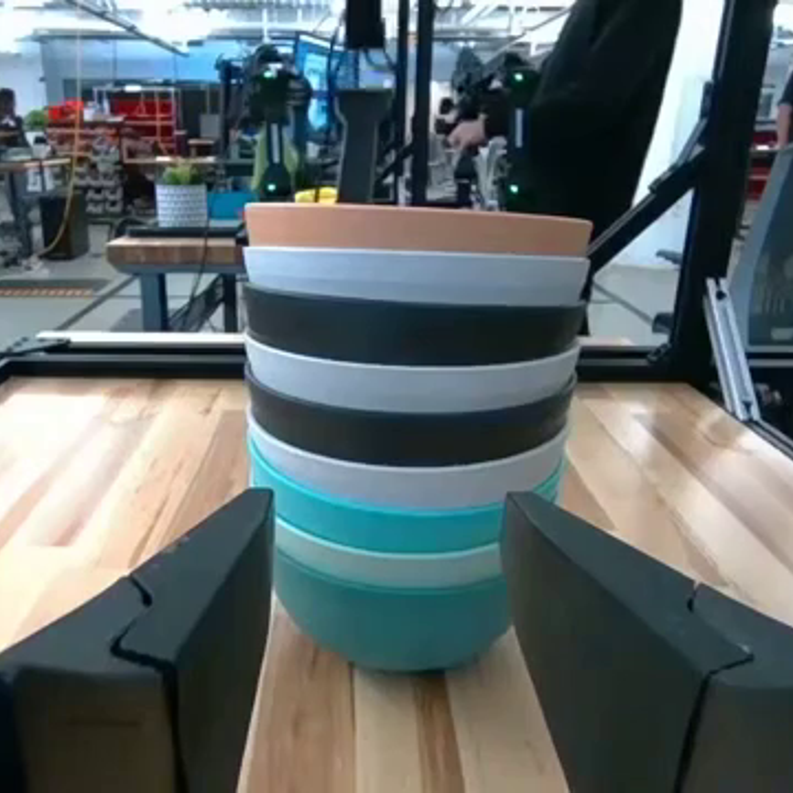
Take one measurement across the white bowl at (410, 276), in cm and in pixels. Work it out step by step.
True size ≈ 12.6 cm
Opposite edges: (247, 271), (581, 283)
Apparent size = √((581 - 247)² + (283 - 271)²) = 334 px
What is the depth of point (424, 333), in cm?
24.6
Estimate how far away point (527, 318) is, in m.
0.254
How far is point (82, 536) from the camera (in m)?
0.466
